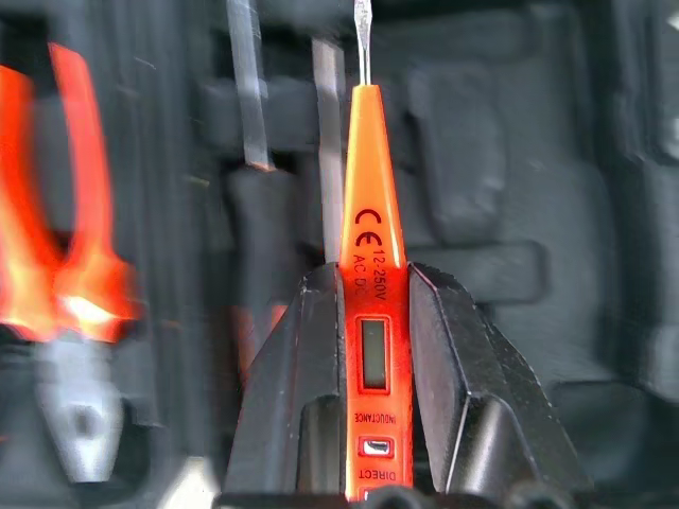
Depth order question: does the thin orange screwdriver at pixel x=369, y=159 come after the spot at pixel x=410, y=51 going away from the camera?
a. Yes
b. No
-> b.
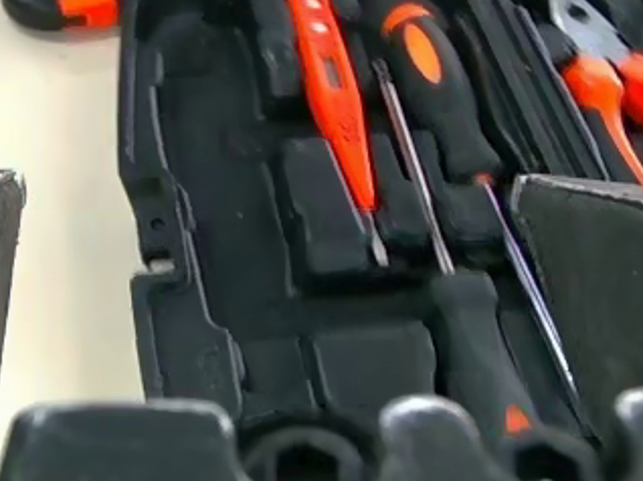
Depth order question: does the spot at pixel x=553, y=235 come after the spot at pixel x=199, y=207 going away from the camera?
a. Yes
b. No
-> b.
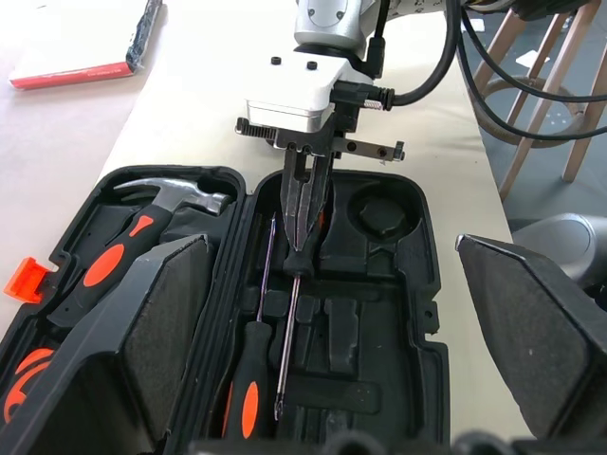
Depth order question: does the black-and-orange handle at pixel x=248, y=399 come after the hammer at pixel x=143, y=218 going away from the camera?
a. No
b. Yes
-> a.
